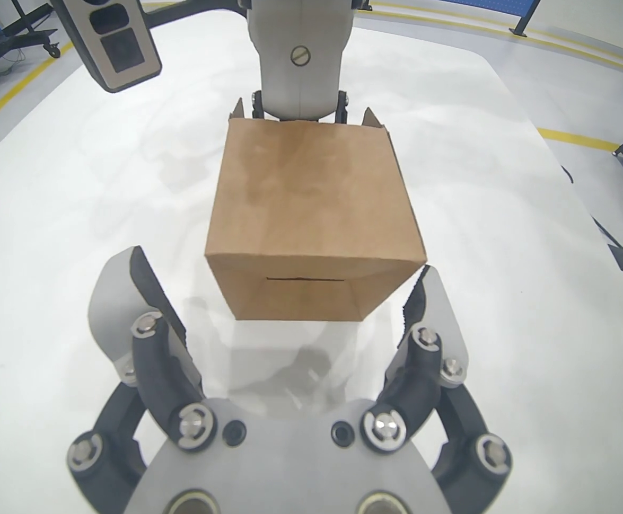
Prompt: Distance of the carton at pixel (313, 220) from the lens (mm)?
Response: Somewhere near 99 mm.

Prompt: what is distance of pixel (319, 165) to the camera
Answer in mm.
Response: Pixel (319, 165) sits about 115 mm away.

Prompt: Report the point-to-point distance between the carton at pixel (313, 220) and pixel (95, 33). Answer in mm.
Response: ~133 mm

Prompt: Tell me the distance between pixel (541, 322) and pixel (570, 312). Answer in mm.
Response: Looks like 32 mm.

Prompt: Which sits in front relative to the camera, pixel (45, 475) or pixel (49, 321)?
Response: Pixel (45, 475) is nearer.

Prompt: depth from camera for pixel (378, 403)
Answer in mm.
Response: It's roughly 63 mm from the lens.

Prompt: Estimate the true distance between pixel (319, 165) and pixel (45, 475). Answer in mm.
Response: My estimate is 199 mm.

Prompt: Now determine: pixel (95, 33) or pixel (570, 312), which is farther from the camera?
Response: Pixel (570, 312) is further away.

